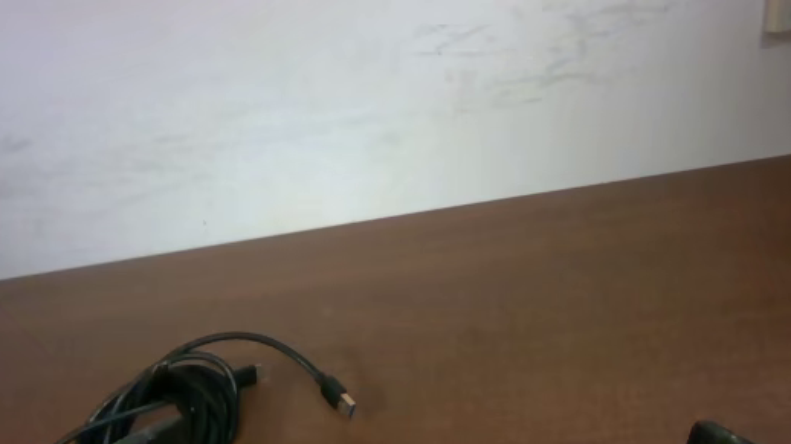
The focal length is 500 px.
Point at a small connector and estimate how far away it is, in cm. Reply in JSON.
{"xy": [338, 397], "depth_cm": 35.1}
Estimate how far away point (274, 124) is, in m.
0.582
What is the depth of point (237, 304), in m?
0.514
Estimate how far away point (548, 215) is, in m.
0.559
